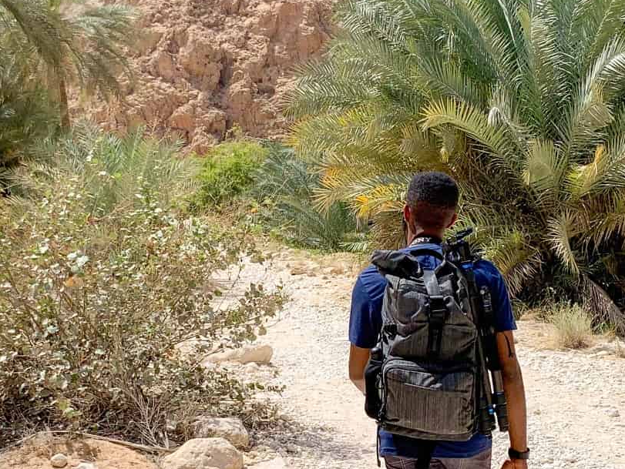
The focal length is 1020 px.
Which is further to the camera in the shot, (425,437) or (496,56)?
(496,56)

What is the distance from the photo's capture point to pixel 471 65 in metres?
10.4

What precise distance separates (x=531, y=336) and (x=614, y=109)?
8.03ft

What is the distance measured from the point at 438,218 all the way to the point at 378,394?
518 mm

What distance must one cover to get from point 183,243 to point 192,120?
2942cm

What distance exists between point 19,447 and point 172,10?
33553mm

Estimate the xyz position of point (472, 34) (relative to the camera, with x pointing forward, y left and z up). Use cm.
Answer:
(1021, -160, 200)

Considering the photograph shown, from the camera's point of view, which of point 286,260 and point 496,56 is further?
point 286,260

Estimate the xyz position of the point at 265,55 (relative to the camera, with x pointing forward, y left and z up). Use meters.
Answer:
(35.05, 1.59, 6.12)

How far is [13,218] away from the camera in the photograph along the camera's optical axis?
19.3ft

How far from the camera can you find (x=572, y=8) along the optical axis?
10.0 metres

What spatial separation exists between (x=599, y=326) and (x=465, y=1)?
352 centimetres

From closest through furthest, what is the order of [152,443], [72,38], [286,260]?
[152,443] → [286,260] → [72,38]

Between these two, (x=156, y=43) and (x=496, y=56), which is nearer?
(x=496, y=56)

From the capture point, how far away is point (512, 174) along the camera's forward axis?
32.9 feet

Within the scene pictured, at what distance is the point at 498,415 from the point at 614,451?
9.72 ft

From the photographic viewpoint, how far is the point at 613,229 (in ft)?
30.7

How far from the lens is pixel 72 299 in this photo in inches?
212

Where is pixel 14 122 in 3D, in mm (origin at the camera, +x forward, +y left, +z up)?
(20795, 6031, 2249)

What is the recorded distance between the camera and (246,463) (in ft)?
16.8

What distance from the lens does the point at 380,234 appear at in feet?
38.8

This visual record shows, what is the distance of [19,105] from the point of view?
839 inches

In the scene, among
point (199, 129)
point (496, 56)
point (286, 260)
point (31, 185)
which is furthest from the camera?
point (199, 129)
